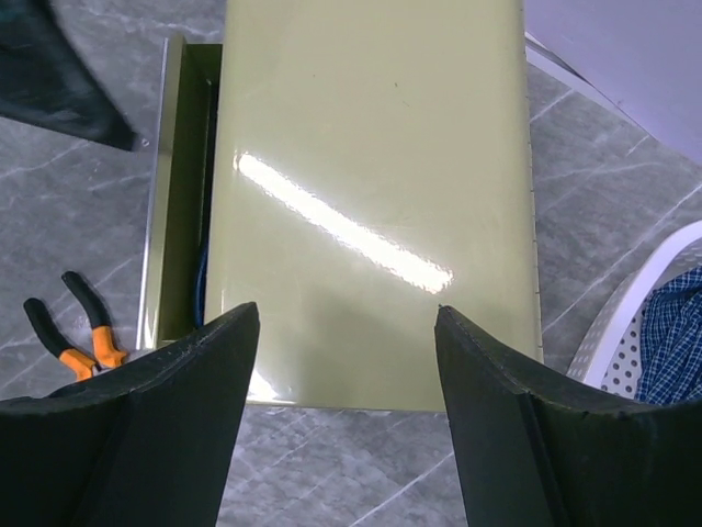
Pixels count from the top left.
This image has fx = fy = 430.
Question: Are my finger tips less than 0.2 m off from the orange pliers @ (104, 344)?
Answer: Nope.

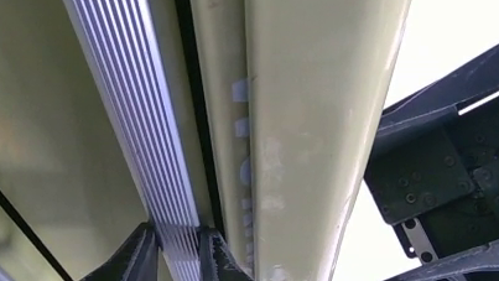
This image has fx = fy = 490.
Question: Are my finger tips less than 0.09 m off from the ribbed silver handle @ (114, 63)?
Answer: Yep.

